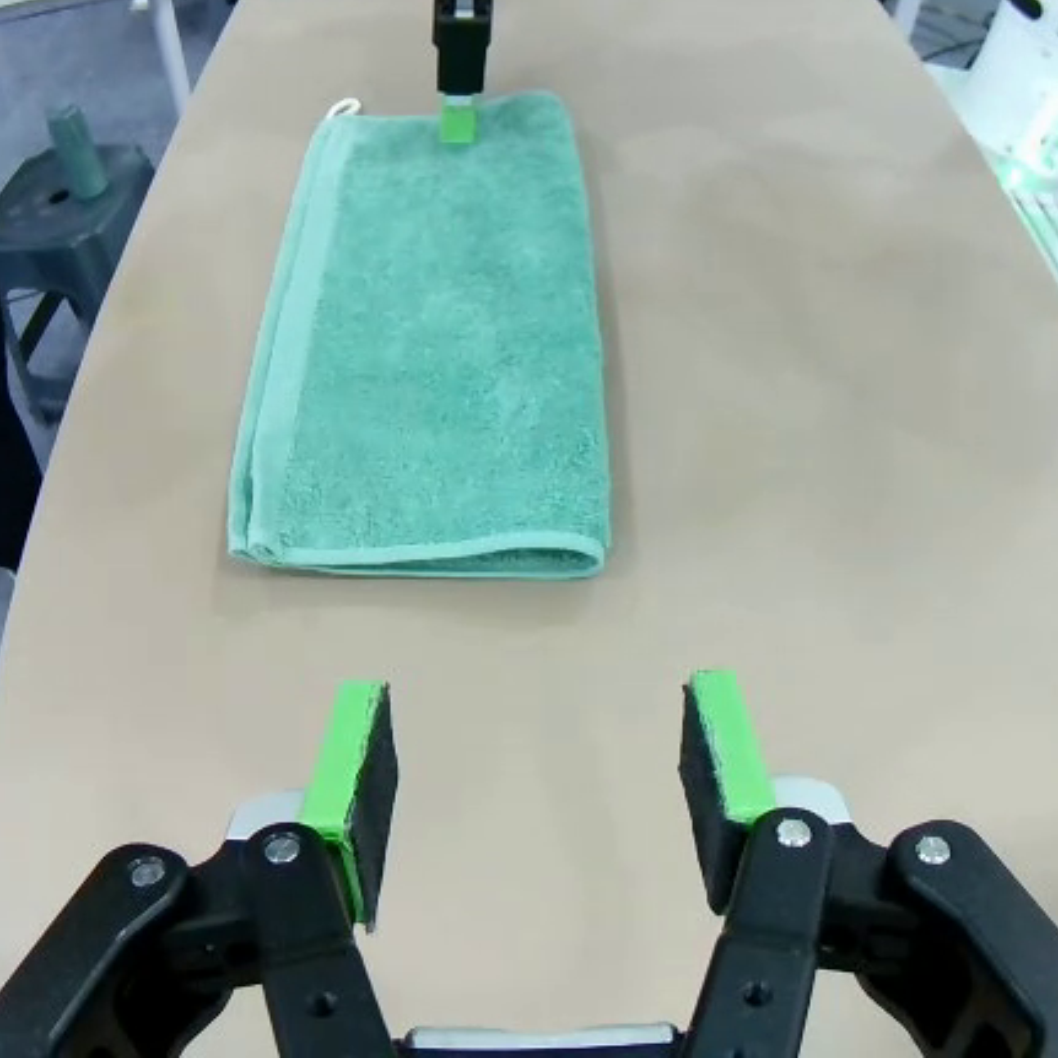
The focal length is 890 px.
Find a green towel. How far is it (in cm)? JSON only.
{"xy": [423, 420], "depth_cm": 41.7}
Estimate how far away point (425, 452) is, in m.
0.41
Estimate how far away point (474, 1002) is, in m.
0.28
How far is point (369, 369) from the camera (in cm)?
43.6
